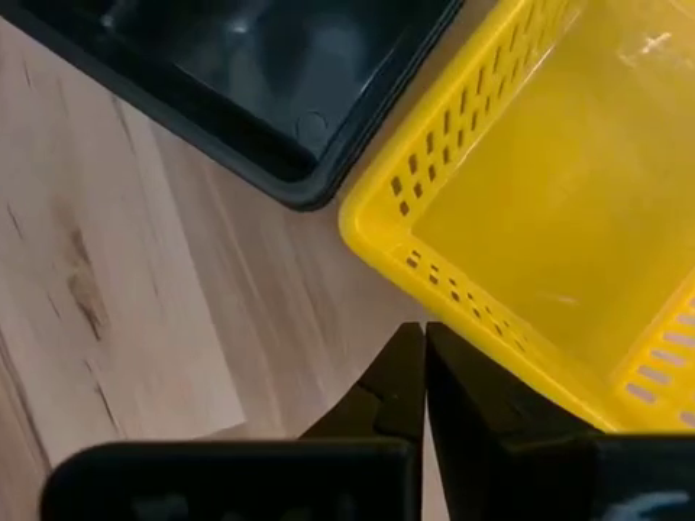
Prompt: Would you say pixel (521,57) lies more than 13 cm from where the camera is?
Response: yes

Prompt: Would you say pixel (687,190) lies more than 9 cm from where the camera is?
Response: yes

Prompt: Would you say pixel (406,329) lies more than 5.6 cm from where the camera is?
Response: yes

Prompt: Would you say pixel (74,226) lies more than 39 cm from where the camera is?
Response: no

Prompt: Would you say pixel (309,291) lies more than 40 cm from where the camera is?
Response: no

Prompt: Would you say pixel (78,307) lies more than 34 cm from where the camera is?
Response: no

